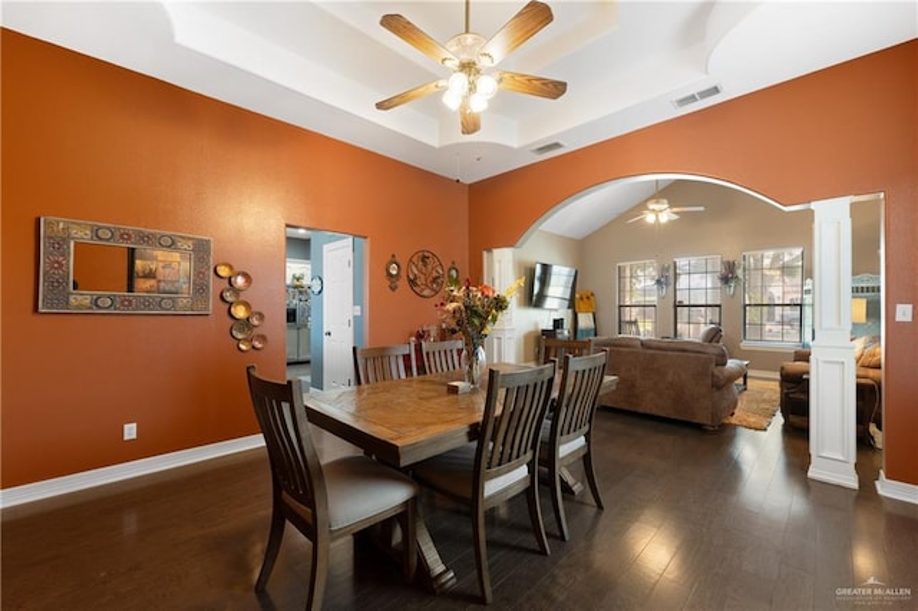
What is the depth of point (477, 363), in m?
2.389
